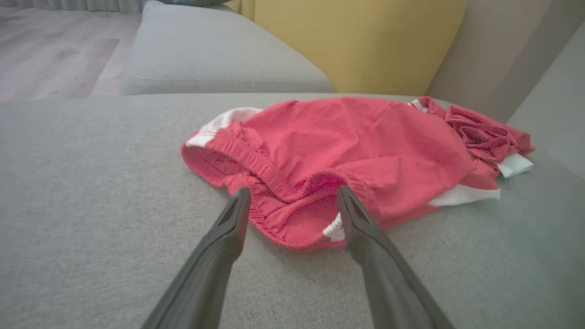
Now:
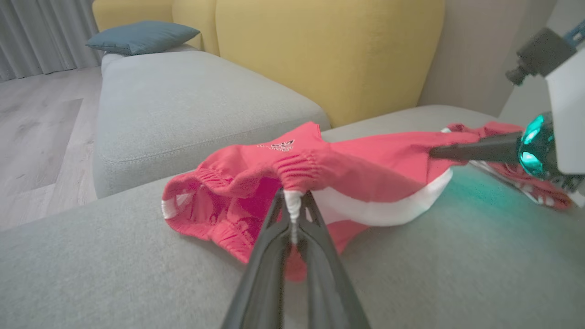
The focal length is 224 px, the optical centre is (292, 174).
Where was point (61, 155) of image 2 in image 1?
[93, 83]
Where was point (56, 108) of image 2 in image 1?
[95, 43]
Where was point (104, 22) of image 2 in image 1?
out of view
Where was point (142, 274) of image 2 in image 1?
[142, 129]
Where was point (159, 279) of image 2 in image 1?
[153, 133]
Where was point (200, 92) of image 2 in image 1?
[223, 41]
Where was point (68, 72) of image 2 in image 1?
[111, 13]
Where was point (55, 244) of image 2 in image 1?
[86, 106]
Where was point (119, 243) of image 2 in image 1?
[131, 113]
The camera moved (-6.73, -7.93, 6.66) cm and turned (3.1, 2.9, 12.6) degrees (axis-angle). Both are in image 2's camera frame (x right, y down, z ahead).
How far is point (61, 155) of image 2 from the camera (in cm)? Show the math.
Match in image 1: (93, 83)
Lens distortion: too large to triangulate
Estimated depth ~ 99.5 cm
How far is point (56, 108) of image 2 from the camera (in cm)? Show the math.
Match in image 1: (95, 43)
Lens distortion: too large to triangulate
Estimated depth ~ 148.8 cm
